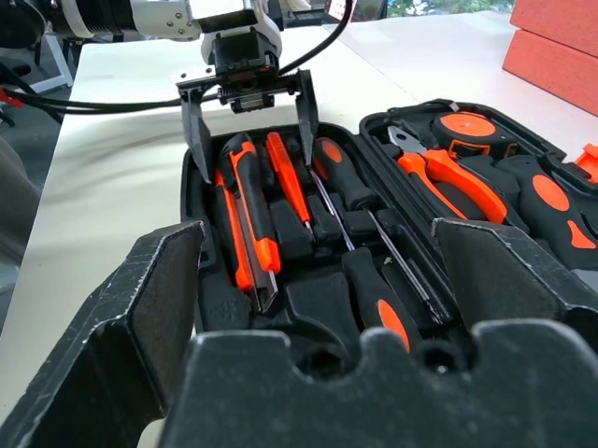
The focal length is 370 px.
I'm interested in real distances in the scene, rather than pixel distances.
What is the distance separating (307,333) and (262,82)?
0.196 meters

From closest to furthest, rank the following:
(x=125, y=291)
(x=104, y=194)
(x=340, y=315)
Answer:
(x=125, y=291), (x=340, y=315), (x=104, y=194)

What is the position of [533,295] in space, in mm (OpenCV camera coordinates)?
(40, 12, 62)

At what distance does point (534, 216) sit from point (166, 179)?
279 mm

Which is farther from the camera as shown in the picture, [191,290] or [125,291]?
[191,290]

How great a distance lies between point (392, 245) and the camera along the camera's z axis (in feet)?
0.771

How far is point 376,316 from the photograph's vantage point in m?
0.193

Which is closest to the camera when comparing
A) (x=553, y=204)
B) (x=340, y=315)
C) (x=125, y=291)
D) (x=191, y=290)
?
(x=125, y=291)

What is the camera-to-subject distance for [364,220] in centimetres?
25.0

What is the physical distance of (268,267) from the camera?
8.46 inches

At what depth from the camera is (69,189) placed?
12.12 inches

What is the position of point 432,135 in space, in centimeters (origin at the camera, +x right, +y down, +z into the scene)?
(12.1, -7.6, 32.3)

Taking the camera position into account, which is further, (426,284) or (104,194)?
(104,194)

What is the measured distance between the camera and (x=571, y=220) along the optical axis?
0.240 meters

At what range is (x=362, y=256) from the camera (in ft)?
0.740

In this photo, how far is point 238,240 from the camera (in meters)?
0.234

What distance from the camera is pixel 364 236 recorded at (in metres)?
0.242

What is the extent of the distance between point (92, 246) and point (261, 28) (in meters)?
0.196

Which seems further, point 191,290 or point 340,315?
point 340,315

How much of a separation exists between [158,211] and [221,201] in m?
0.058

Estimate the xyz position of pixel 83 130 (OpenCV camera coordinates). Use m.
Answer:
(-0.216, -0.095, 0.378)

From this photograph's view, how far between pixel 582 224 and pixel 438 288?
0.387 ft

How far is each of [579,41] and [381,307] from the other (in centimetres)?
40.9
